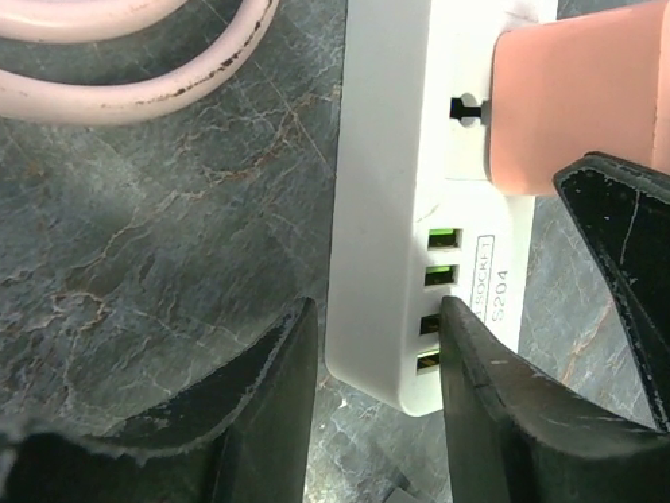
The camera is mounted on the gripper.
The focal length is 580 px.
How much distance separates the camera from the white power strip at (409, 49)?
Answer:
129 mm
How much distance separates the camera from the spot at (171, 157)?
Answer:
130 mm
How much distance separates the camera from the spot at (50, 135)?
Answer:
116 mm
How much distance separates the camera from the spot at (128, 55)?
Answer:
121 mm
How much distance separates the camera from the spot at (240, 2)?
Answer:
132 mm
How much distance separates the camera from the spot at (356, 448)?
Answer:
180 mm
